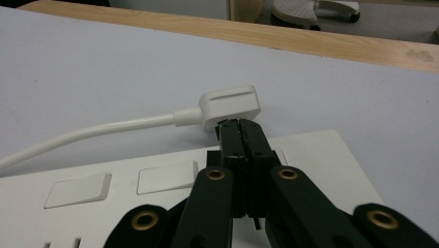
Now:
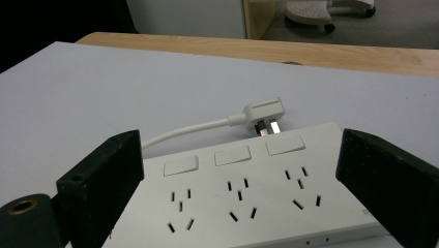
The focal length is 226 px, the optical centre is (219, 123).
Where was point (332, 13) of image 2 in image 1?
[318, 15]
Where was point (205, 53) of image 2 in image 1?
[171, 31]
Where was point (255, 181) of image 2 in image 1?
hidden
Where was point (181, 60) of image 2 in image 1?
[136, 35]
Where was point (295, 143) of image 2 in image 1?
hidden
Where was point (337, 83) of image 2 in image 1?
[333, 75]
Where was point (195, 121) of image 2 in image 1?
[134, 115]
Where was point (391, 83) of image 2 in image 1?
[404, 80]
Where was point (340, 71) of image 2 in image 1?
[336, 62]
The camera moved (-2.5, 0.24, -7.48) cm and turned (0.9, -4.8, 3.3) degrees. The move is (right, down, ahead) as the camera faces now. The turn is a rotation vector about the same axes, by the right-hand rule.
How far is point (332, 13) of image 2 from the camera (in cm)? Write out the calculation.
In image 1: (318, 15)
Lens distortion: small
Without the rotation = (318, 15) rotated by (-0.9, 4.8, -3.3) degrees = (334, 9)
Shift in y = 9 − 13 = -4 px, too small to triangulate
Depth ≈ 176.1 cm
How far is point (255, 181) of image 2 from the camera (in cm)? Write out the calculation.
In image 1: hidden, so can't triangulate
Depth ≈ 16.6 cm
